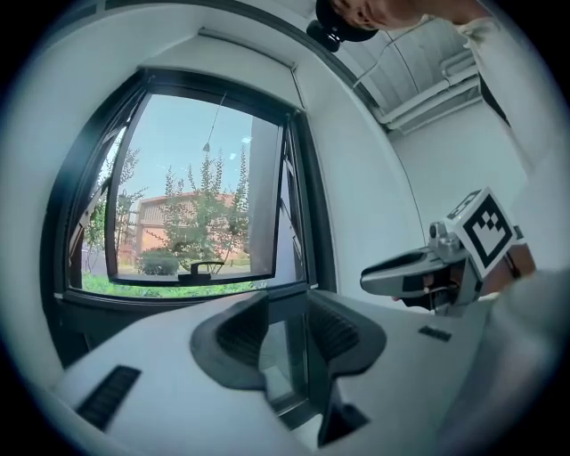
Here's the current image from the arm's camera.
Q: What is the depth value of pixel 248,216?
A: 53.9 cm
Q: What is the depth value of pixel 210,160?
A: 45.0 cm
Q: What is the depth value of pixel 232,276?
A: 49.6 cm
Q: What is the depth value of pixel 410,199?
A: 24.2 cm
Q: What is the depth value of pixel 226,273?
A: 48.6 cm
Q: What is the depth value of pixel 264,178?
A: 57.4 cm
Q: distance pixel 210,160 and pixel 264,178
A: 23.4 cm
